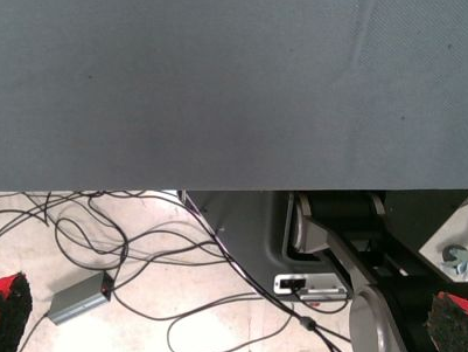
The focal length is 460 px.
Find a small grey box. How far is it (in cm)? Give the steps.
Location: (92, 291)
Endpoints: (48, 314), (114, 282)
Apparent size = √((114 - 48)² + (314 - 282)²) = 73 px
True size ≈ 24.1 cm
Depth = focal length × true size / apparent size = 460 × 24.1 / 73 = 151.9 cm
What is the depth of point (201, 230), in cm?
139.9
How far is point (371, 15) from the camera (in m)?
0.21
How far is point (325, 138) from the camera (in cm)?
24.0
